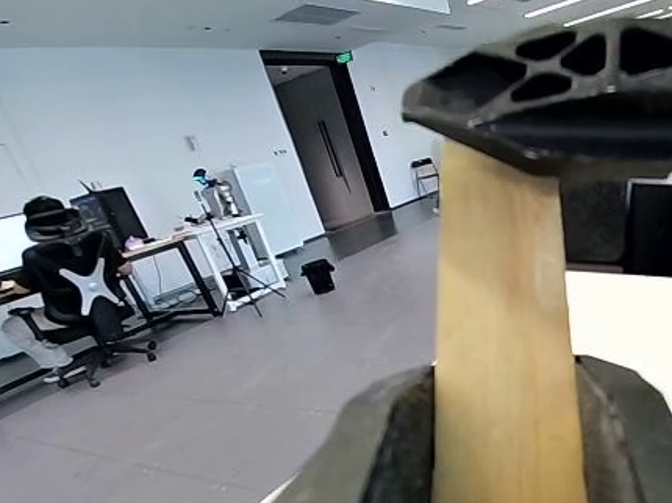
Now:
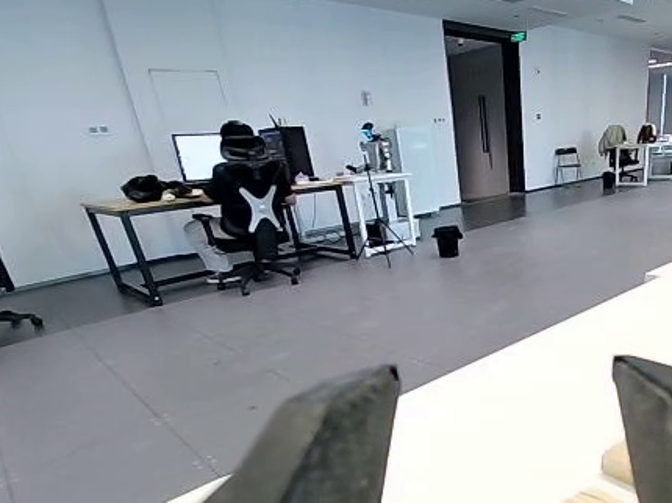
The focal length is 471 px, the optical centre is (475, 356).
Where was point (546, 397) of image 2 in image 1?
hidden
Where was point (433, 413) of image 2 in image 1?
hidden
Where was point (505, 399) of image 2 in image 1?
hidden
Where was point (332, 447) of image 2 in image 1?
on the gripper
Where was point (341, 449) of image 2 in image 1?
on the gripper
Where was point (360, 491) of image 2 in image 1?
on the gripper
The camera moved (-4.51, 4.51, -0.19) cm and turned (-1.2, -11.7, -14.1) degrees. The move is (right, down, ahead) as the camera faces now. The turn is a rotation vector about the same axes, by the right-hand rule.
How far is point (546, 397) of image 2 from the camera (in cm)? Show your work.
In image 1: hidden, so can't triangulate
Estimated depth ≈ 50.1 cm
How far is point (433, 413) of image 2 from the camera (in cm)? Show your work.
In image 1: hidden, so can't triangulate
Estimated depth ≈ 48.9 cm
